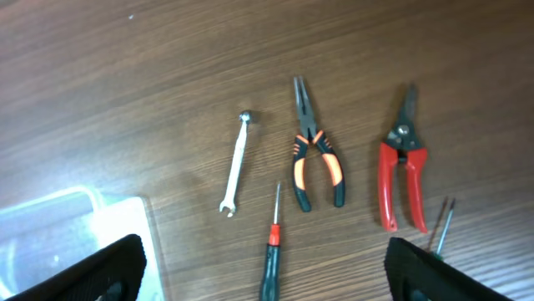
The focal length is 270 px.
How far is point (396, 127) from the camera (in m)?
0.315
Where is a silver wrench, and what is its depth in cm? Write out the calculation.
Pixel: (227, 203)
Endpoints: (227, 207), (243, 111)
Apparent size = √((243 - 227)² + (207 - 111)²) = 97 px
True size ≈ 11.7 cm
Depth = focal length · true size / apparent size = 270 · 11.7 / 97 = 32.6 cm
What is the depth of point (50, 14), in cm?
41.6
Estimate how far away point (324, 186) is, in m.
0.327
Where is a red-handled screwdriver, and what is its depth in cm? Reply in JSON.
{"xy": [269, 289], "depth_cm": 30.1}
